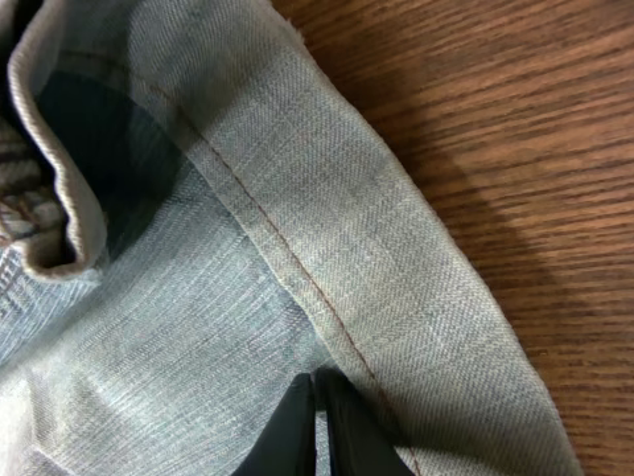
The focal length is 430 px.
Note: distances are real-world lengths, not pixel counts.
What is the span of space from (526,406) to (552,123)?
0.158 ft

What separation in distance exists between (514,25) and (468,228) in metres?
0.03

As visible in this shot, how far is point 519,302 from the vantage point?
0.244ft

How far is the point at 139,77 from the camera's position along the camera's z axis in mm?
93

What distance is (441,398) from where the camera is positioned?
78mm

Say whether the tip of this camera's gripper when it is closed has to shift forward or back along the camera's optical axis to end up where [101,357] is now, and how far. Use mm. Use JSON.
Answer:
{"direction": "forward", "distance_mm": 23}

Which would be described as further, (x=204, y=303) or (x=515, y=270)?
(x=204, y=303)

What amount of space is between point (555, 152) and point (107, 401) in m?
0.12

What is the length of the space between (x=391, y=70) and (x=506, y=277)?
0.139 feet

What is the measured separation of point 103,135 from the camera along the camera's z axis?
0.332ft

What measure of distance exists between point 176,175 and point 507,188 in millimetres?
68

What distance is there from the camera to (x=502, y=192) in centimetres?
7.2

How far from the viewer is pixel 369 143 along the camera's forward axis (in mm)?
76

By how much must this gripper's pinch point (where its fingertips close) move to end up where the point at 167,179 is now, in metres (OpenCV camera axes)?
(-0.036, -0.048, 0.001)

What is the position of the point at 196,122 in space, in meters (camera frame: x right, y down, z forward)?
(-0.025, -0.024, 0.090)

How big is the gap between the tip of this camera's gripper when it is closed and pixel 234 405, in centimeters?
2.3

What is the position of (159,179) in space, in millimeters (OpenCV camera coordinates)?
(-35, -13, 97)

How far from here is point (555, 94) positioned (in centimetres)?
6.5

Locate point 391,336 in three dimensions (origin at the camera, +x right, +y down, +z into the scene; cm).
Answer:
(1.4, 1.8, 7.9)

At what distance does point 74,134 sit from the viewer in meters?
0.10

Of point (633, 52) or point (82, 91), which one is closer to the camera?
point (633, 52)

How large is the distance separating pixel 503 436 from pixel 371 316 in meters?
0.03

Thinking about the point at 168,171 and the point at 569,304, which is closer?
the point at 569,304

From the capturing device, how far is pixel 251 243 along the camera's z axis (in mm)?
89

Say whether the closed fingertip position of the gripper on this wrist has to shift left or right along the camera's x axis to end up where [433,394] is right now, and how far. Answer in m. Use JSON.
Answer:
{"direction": "right", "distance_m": 0.018}
